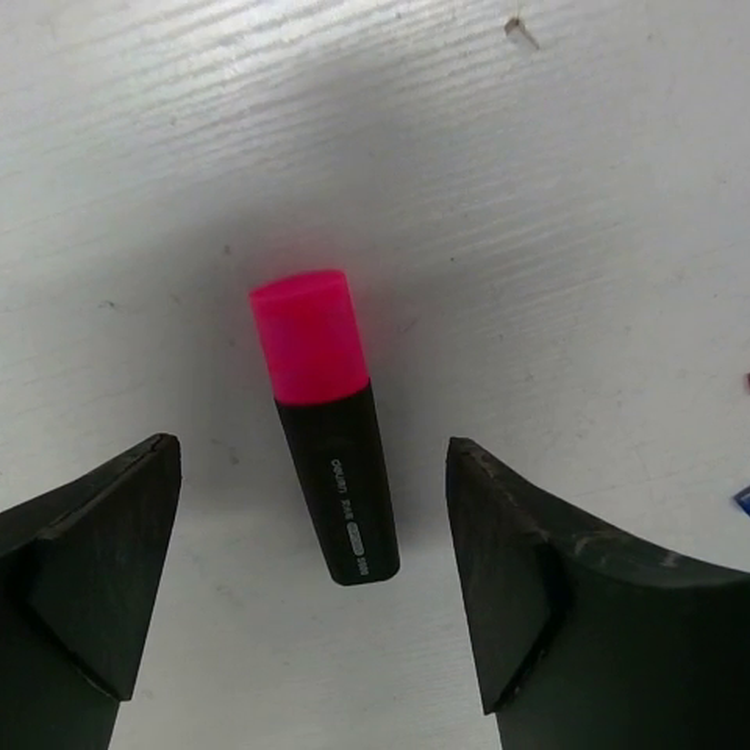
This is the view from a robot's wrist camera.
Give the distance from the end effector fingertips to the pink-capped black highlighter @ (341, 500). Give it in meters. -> about 0.042 m
